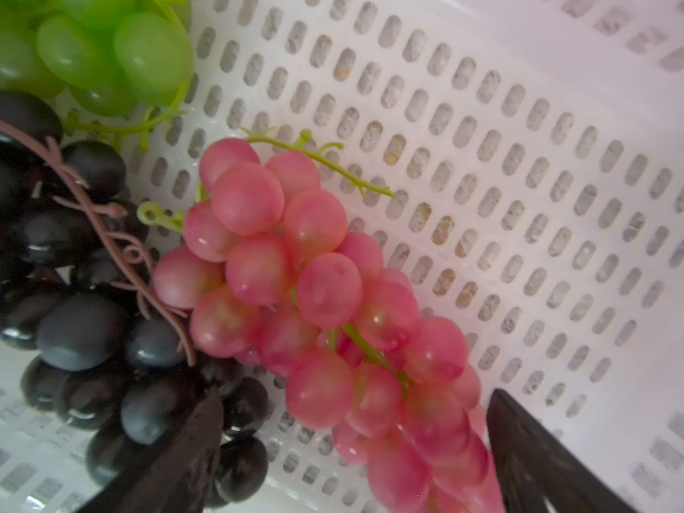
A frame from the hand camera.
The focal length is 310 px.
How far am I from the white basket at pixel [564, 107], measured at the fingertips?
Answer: about 4.6 in
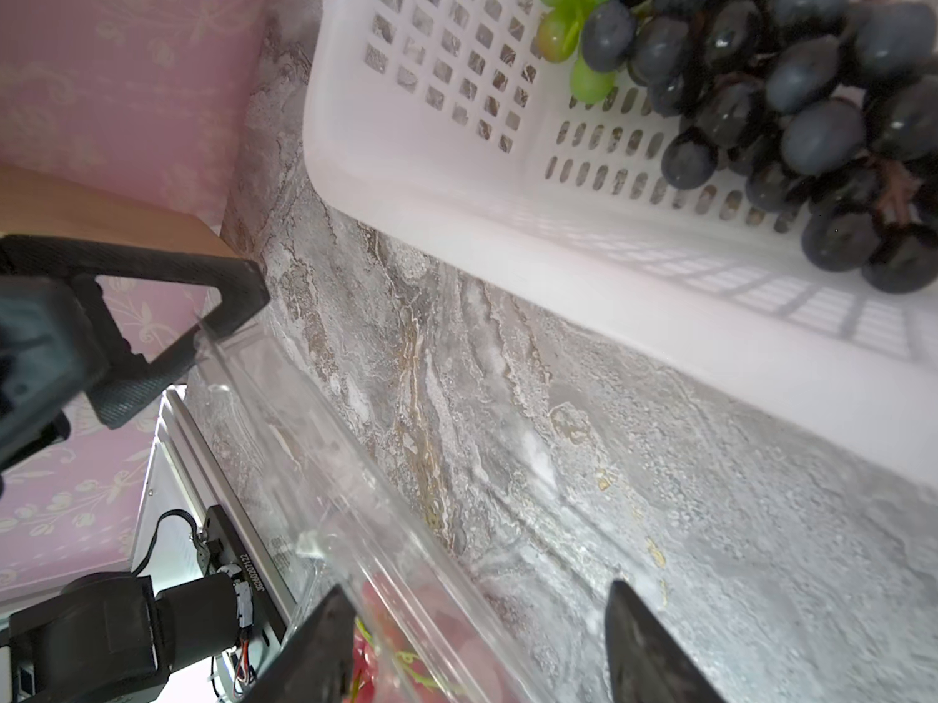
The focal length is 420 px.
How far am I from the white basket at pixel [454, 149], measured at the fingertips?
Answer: about 6.9 in
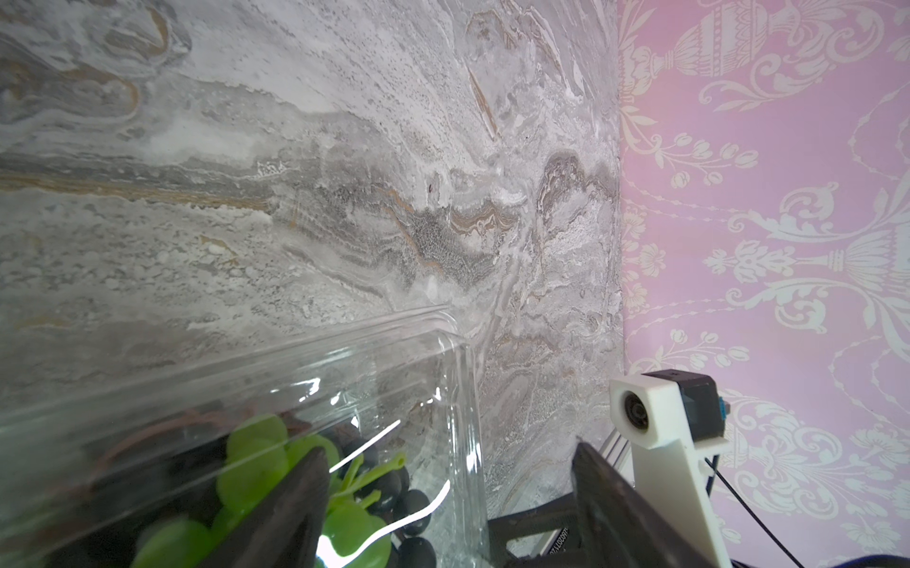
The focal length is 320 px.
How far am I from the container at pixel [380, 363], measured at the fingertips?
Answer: about 4.1 in
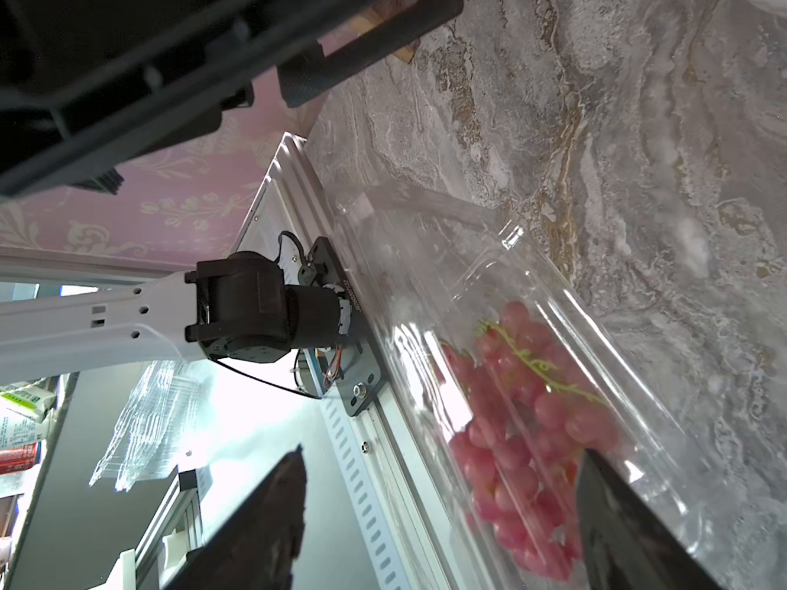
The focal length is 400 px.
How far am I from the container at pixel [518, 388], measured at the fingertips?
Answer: about 6.3 in
